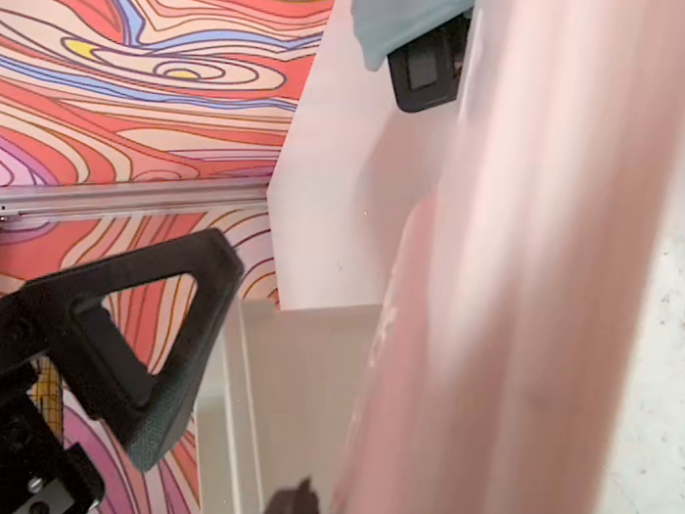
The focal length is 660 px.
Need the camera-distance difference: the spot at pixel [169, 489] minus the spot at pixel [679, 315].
~664 mm

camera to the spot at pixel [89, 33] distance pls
~679 mm

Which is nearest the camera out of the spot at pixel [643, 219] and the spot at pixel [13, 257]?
the spot at pixel [643, 219]

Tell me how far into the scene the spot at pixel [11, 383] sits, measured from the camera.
~228 mm

